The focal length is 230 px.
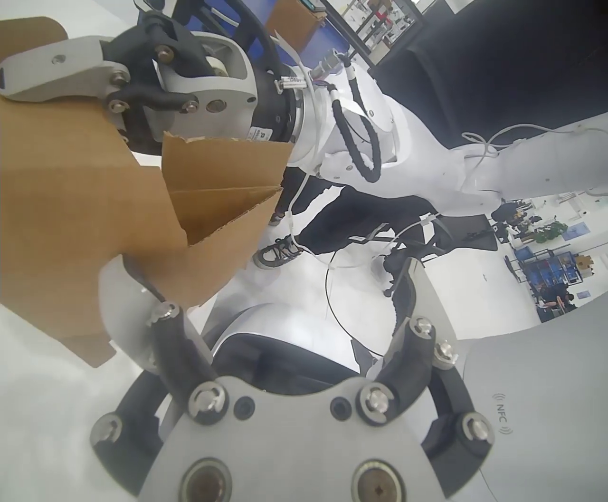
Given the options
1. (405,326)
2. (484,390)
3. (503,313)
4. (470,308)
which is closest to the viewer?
(405,326)

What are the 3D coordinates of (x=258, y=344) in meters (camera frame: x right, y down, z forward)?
(-0.115, 0.293, 0.706)

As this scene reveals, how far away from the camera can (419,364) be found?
73mm

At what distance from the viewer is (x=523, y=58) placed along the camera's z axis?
0.378m

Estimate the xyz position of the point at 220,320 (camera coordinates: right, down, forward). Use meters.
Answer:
(-0.311, 0.287, 0.938)

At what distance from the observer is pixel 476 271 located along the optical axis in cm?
378.0

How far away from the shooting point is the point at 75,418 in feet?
0.596

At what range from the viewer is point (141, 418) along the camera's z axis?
0.234ft

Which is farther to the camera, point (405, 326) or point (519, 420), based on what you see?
point (519, 420)

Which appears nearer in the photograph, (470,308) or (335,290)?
(335,290)

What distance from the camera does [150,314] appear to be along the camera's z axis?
0.081 m

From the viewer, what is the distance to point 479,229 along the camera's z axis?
4.681 feet

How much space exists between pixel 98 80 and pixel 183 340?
4.80 inches

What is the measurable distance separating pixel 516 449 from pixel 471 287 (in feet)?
13.196

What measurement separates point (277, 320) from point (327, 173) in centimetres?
59.1

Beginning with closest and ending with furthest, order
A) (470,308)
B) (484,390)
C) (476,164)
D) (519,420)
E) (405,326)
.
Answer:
(405,326)
(519,420)
(484,390)
(476,164)
(470,308)

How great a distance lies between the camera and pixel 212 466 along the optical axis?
0.046 metres

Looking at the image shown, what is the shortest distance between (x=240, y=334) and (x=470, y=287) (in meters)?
3.848

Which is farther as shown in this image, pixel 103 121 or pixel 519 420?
pixel 519 420

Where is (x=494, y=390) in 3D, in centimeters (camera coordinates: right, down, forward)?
(21.5, 15.2, 22.9)

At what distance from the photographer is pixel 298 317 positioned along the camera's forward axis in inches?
31.05

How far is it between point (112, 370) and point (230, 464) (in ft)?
0.803

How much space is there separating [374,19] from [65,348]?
18.902 ft
